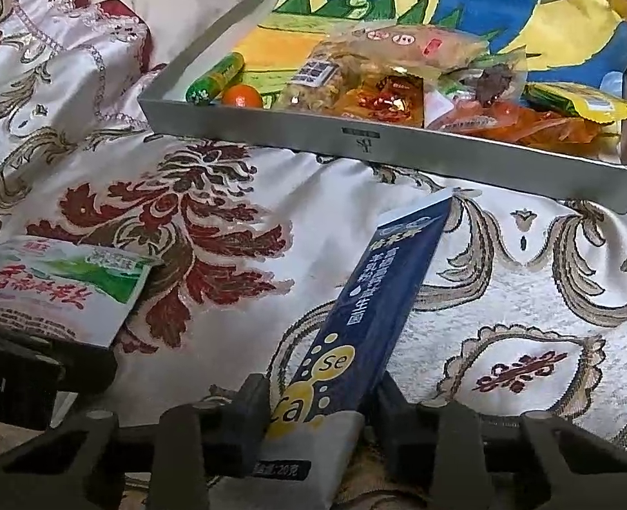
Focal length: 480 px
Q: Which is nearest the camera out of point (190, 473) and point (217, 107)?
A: I'd say point (190, 473).
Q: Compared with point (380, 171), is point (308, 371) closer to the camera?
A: yes
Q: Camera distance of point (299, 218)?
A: About 25.5 cm.
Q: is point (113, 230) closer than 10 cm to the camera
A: no
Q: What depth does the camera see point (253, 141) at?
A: About 32.0 cm from the camera.
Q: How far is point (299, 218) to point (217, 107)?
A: Straight line: 11.3 cm.
